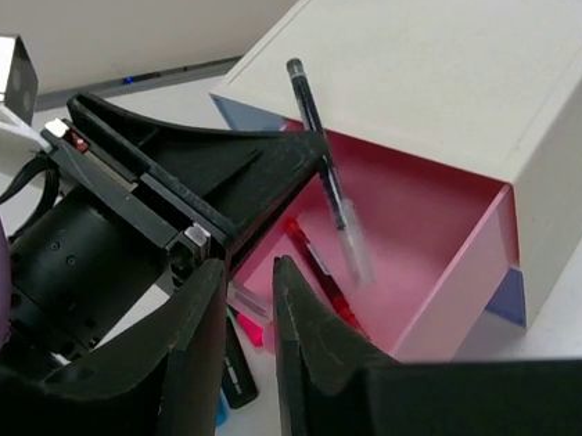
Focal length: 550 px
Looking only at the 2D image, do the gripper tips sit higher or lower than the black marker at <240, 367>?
higher
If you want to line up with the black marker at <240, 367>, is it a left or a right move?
left
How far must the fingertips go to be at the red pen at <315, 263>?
21.1 centimeters
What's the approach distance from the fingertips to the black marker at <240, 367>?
8.9 centimeters
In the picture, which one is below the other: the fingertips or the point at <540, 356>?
the point at <540, 356>
